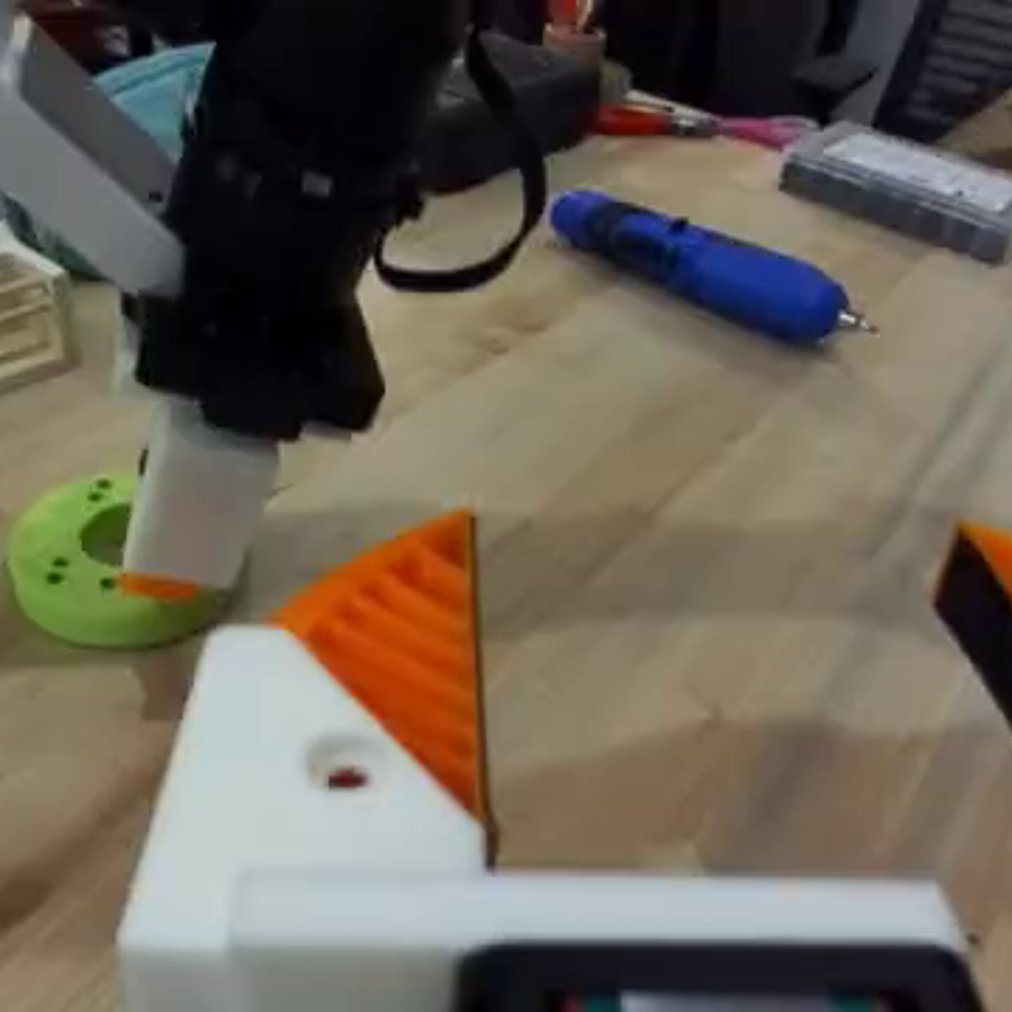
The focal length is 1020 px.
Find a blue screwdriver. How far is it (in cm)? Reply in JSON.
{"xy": [763, 290], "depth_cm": 61.2}
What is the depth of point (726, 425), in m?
0.547
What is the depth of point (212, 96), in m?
0.255
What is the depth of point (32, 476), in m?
0.446
